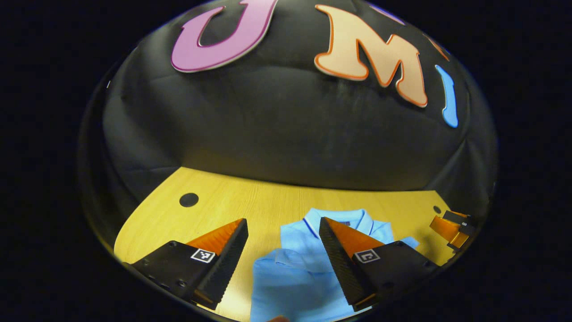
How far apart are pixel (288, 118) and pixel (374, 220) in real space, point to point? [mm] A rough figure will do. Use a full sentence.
distance from pixel (288, 118) to pixel (374, 220) is roughly 335 millimeters
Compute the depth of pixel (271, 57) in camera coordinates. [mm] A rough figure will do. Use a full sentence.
Pixel (271, 57) sits 196 millimeters from the camera.
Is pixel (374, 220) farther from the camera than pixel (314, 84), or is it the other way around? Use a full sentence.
Of pixel (374, 220) and pixel (314, 84), the camera is farther from pixel (374, 220).
